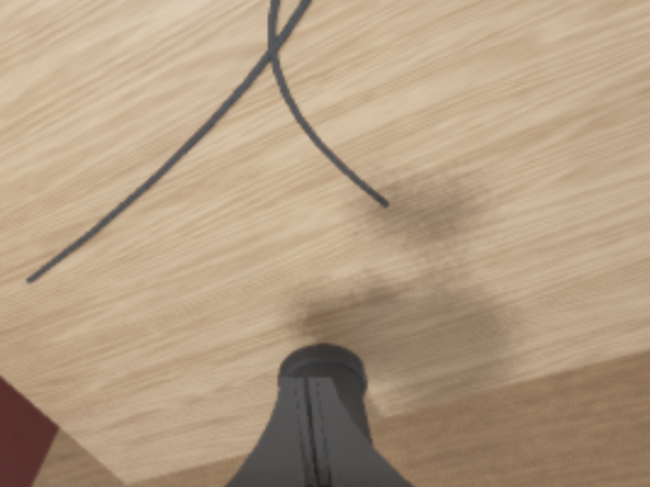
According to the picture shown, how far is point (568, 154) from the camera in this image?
0.352 meters

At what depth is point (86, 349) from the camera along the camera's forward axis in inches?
15.92

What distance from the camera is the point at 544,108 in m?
0.330

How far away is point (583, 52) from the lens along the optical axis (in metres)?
0.314

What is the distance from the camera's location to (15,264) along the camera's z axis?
1.129 feet

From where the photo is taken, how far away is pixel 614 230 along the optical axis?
39.4cm
